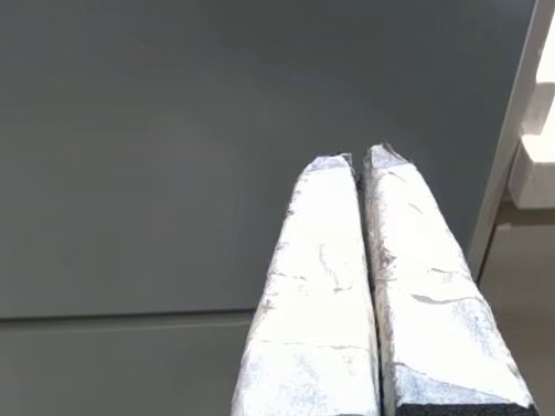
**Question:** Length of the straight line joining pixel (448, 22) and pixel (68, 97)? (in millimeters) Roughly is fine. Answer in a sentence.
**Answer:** The direct distance between pixel (448, 22) and pixel (68, 97) works out to 154 millimetres.

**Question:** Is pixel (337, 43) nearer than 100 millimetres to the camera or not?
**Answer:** Nope.

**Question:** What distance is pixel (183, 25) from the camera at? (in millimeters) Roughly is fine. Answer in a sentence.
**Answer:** Relative to the camera, pixel (183, 25) sits at a depth of 271 millimetres.

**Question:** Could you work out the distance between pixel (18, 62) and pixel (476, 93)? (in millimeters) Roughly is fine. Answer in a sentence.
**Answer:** The Euclidean distance from pixel (18, 62) to pixel (476, 93) measures 186 millimetres.

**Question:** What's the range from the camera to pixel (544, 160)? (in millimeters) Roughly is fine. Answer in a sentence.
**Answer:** The camera is separated from pixel (544, 160) by 424 millimetres.

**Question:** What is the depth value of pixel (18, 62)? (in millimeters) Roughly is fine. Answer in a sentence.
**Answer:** The z-distance from the camera to pixel (18, 62) is 278 millimetres.

